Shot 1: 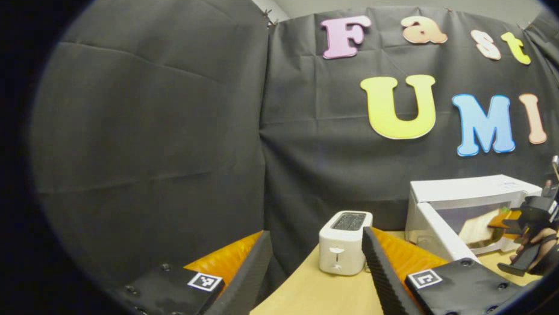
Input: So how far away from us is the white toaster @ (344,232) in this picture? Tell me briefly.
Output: Somewhere near 18.2 inches.
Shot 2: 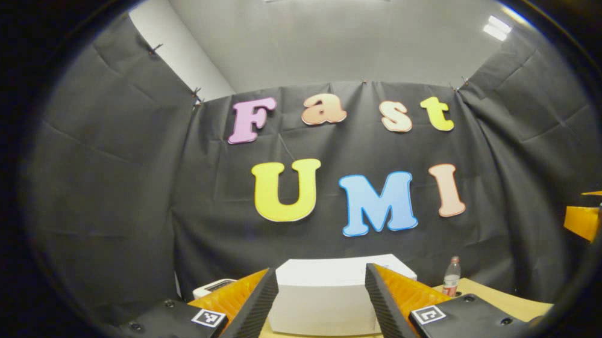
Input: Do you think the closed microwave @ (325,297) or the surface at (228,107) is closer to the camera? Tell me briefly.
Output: Going with the closed microwave @ (325,297).
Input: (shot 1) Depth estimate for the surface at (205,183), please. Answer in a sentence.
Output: I'd estimate 25.6 inches.
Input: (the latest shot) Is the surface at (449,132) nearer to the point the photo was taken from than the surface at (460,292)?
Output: No.
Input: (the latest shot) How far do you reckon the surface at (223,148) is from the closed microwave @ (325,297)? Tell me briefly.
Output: Approximately 38.9 inches.
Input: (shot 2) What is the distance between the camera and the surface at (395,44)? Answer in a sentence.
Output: The depth is 60.5 inches.
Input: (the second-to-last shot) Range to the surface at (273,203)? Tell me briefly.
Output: Depth: 37.4 inches.
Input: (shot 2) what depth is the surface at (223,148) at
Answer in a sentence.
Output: Its depth is about 41.8 inches.
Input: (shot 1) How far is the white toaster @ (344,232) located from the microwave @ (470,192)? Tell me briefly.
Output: Estimated: 15.5 inches.
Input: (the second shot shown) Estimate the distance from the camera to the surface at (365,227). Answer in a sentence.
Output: It's about 31.3 inches away.
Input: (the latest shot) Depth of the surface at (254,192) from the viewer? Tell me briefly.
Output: Maybe 35.9 inches.
